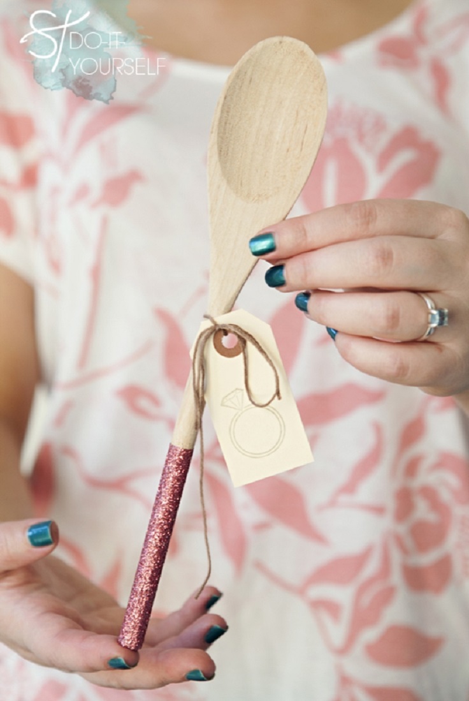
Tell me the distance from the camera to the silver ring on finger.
0.478 m.
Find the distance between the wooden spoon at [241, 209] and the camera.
0.486 m.
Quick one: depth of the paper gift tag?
0.478 m.
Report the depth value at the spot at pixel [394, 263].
0.467 m.
